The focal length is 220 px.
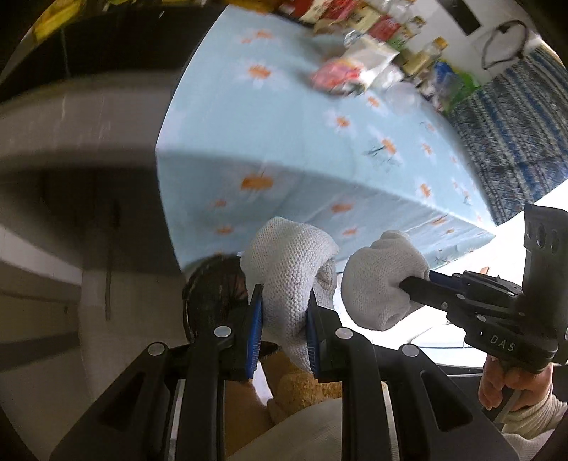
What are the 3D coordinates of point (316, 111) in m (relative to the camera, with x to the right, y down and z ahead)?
(0.031, -0.126, 0.192)

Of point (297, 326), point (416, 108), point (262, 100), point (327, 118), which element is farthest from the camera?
point (416, 108)

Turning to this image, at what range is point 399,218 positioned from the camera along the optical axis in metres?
0.274

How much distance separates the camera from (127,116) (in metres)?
0.113

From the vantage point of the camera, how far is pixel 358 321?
14.5 cm

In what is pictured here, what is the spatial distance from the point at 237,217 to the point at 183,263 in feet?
0.720

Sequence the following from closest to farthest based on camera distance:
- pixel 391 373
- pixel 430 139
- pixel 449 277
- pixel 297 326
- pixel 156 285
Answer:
pixel 391 373, pixel 297 326, pixel 449 277, pixel 430 139, pixel 156 285

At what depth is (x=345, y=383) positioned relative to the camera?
0.198ft

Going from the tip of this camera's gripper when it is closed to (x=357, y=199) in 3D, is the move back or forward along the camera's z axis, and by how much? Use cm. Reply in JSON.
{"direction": "forward", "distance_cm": 8.3}

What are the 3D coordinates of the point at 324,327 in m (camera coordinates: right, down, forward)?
(0.016, 0.038, 0.085)

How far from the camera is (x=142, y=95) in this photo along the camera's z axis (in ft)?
0.396

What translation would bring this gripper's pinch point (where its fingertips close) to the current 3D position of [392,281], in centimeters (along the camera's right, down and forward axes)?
(7.5, -0.4, 0.7)

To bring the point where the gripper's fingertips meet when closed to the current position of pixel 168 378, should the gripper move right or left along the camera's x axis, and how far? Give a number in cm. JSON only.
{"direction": "left", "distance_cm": 4.2}

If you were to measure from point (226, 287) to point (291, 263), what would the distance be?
0.477 m

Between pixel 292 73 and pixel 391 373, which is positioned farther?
pixel 292 73

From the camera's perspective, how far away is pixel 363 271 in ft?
0.485

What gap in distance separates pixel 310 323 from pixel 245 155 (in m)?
0.115

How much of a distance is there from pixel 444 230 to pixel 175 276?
93.9 centimetres

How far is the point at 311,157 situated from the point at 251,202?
7.4cm

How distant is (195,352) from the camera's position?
0.219ft

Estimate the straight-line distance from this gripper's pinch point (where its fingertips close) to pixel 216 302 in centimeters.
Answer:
44.7

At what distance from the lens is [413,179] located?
23.6 centimetres

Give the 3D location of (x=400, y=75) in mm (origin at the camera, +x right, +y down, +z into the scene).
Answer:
(206, -290, 271)

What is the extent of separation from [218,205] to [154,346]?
157 millimetres

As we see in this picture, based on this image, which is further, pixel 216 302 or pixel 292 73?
pixel 216 302

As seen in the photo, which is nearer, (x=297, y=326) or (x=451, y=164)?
(x=297, y=326)

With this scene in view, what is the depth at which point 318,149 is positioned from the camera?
0.175m
